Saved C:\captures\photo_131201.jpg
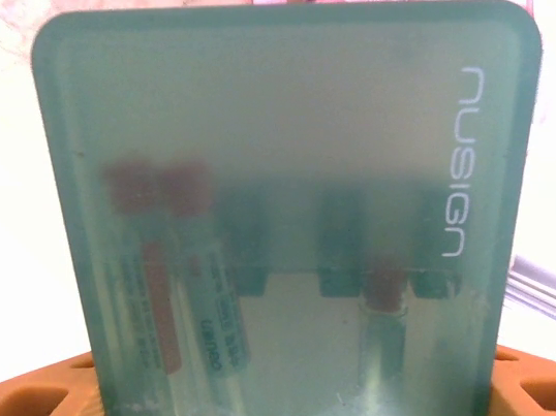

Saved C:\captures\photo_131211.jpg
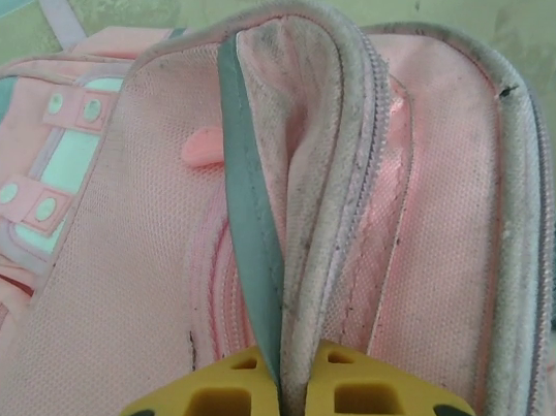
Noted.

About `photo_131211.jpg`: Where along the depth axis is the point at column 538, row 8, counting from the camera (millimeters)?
416
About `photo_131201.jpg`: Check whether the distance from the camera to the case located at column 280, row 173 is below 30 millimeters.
no
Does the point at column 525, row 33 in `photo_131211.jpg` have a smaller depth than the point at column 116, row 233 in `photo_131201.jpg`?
no
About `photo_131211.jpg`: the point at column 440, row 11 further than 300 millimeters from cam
yes
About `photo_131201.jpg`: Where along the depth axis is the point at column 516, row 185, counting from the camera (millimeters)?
58
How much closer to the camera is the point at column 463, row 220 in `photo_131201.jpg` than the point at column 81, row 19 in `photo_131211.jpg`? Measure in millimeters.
347
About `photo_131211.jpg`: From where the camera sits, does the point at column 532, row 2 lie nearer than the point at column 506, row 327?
no
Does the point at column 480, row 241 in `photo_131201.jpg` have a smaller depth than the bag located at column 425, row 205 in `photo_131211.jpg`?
yes
